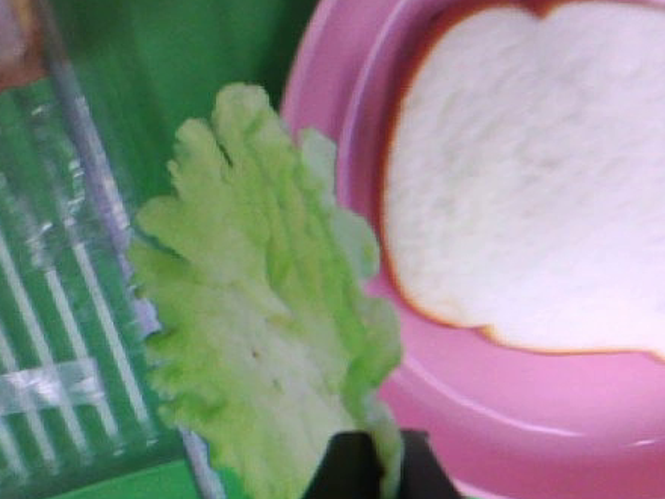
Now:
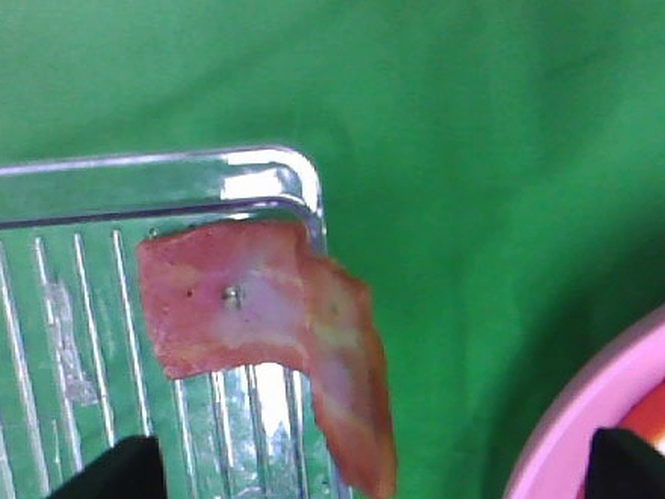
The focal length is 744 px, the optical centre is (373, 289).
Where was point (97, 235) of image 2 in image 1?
out of view
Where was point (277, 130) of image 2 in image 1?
out of view
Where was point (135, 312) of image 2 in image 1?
out of view
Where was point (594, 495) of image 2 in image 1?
on the gripper
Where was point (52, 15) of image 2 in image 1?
out of view
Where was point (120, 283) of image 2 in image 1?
out of view
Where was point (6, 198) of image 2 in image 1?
out of view
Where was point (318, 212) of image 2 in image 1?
out of view
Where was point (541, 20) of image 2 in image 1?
out of view
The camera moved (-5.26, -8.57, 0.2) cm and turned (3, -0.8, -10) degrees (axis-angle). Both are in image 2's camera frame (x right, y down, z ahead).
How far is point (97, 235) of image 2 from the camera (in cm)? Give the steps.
Match in image 1: out of view, so can't triangulate
Estimated depth: about 21.3 cm
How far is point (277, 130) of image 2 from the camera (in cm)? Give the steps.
Match in image 1: out of view, so can't triangulate
Estimated depth: about 20.7 cm
